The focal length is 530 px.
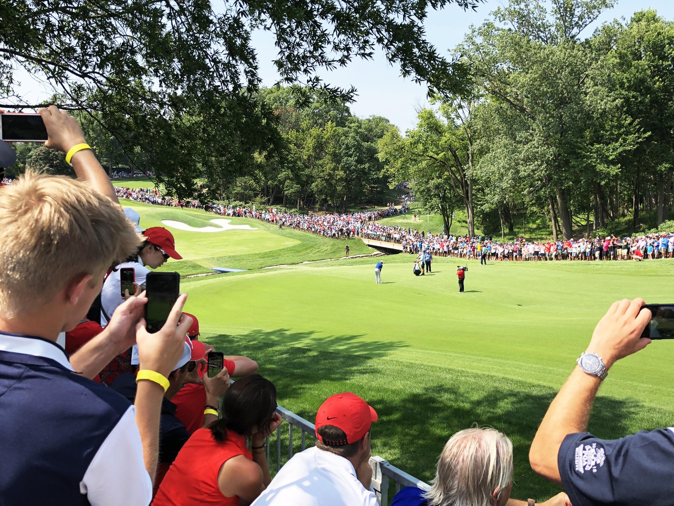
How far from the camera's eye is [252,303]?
20041 millimetres

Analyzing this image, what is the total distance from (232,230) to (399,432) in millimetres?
46880

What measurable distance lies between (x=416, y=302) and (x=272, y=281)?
7119 millimetres

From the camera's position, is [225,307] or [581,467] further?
[225,307]

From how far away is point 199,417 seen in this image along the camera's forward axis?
3.94 meters

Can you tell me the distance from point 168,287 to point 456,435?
1.46 metres

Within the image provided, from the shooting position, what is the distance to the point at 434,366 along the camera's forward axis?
31.9 ft

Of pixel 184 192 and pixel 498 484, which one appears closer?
pixel 498 484

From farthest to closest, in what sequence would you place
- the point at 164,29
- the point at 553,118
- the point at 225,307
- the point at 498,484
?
the point at 553,118
the point at 225,307
the point at 164,29
the point at 498,484

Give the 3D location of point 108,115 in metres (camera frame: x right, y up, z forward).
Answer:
(-3.72, 2.24, 8.79)

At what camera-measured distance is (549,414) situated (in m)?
2.02

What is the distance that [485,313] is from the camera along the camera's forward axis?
18.7 meters

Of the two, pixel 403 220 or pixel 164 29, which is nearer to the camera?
pixel 164 29

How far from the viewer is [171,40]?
782 cm

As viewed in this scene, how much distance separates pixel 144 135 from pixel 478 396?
6671mm

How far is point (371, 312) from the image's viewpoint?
59.4 feet

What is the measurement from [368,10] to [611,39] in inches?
2001

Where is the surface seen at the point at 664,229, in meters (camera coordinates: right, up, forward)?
(26.31, 1.91, 42.04)

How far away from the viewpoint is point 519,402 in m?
7.36

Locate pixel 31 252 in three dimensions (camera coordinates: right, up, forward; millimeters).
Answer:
(-842, 1, 1495)

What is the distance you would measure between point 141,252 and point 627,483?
3.96m

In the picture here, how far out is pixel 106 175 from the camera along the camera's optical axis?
9.47ft

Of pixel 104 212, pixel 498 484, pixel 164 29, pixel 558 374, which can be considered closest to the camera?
pixel 104 212
